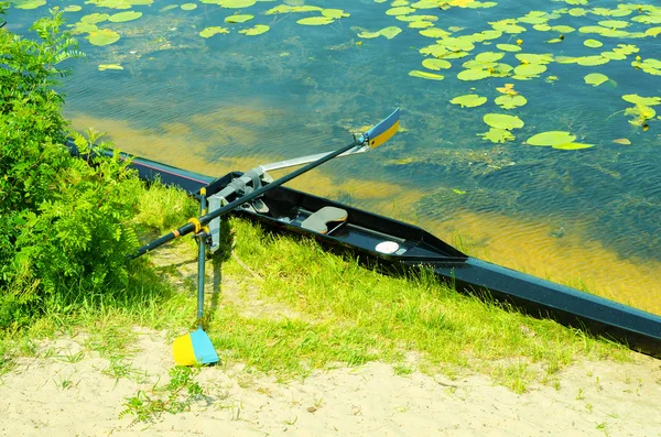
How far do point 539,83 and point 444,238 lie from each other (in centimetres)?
292

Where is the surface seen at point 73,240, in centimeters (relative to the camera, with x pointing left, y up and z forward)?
(137, -12, 410)

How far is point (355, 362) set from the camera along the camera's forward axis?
4.29m

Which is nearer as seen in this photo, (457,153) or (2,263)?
(2,263)

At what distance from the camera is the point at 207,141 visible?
8023 millimetres

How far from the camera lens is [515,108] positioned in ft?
26.0

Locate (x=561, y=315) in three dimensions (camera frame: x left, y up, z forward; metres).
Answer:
(-1.42, -0.60, 4.72)

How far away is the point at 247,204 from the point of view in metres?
5.89

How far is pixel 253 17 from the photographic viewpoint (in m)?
10.6

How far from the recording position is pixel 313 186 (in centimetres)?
719

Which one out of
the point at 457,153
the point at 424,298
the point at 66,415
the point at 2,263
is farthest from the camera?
the point at 457,153

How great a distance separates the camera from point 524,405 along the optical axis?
391 cm

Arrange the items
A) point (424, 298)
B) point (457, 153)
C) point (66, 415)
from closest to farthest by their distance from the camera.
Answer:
point (66, 415) < point (424, 298) < point (457, 153)

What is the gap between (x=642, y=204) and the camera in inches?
259

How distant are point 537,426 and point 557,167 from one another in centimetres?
381

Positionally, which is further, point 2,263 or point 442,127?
point 442,127

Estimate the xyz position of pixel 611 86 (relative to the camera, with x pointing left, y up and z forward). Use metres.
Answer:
(-3.02, 1.42, 8.23)

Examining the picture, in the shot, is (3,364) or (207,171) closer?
(3,364)

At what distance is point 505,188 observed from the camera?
6.86 metres

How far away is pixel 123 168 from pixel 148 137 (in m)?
3.74

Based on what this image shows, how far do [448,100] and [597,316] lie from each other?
4037 mm

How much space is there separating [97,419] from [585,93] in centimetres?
636

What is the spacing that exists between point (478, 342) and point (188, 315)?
1.76m
